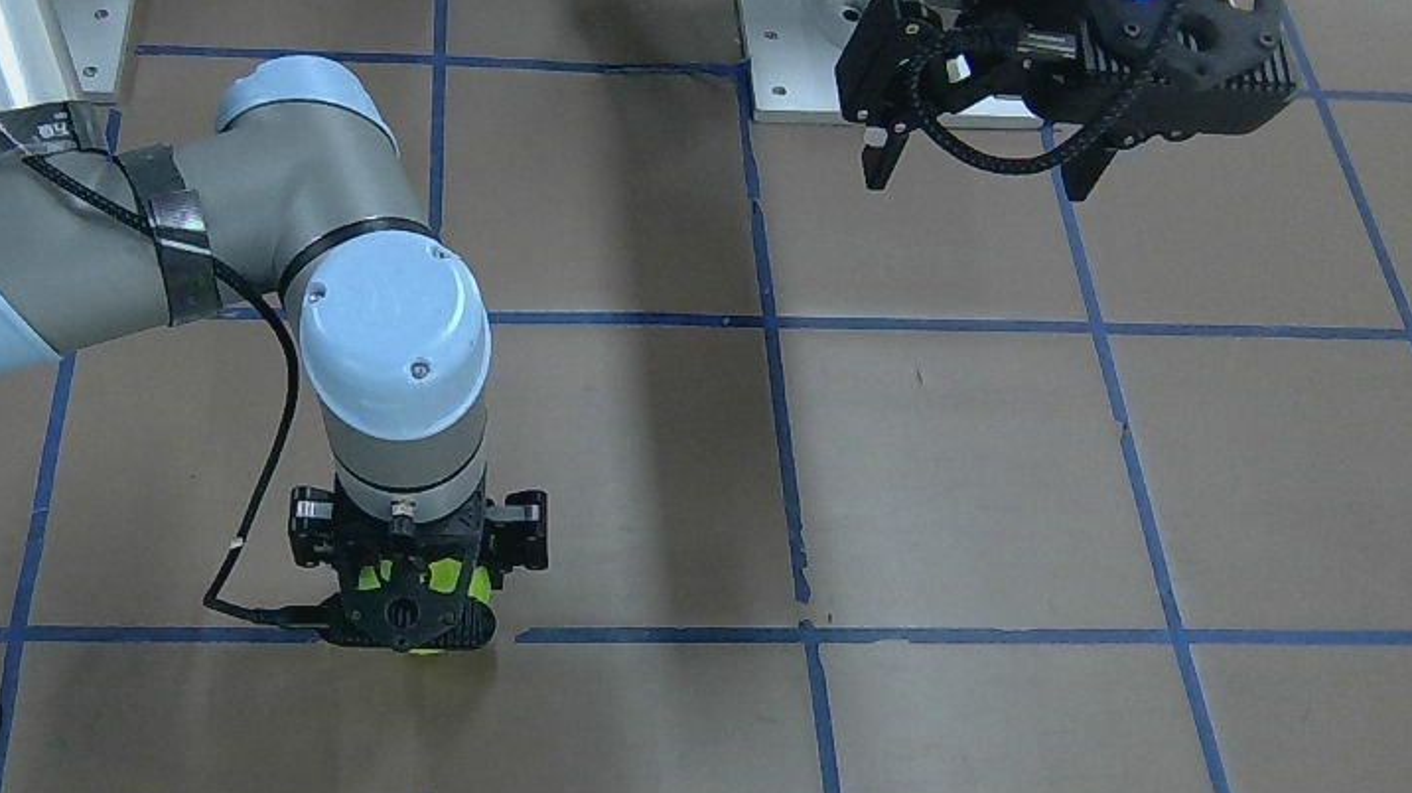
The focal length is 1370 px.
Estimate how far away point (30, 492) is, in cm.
89.3
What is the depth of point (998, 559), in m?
0.899
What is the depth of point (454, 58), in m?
1.094
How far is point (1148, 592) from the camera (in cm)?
89.2
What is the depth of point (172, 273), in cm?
59.2
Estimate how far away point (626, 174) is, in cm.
104.2
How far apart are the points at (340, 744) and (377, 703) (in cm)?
3.3
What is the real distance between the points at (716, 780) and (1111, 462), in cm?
36.3
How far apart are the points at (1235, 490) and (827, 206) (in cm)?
34.7
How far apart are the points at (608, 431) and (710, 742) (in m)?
0.222
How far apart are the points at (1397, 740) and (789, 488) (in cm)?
40.1
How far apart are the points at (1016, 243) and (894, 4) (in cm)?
55.2
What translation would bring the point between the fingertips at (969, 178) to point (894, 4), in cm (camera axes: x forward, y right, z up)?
-9.0, -5.7, 5.0
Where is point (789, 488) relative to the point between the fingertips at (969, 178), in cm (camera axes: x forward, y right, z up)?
29.8, -2.6, -15.2
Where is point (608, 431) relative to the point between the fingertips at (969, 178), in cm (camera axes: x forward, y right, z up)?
31.4, -14.7, -11.4
